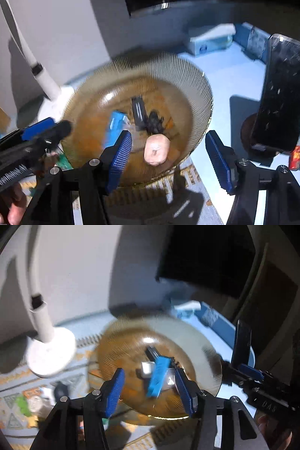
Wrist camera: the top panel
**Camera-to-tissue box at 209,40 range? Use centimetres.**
The depth is 37.6 centimetres.

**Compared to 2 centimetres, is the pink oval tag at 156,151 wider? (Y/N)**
Y

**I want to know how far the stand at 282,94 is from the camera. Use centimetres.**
14.8 centimetres.

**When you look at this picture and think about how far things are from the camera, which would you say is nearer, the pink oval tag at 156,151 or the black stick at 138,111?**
The pink oval tag is in front.

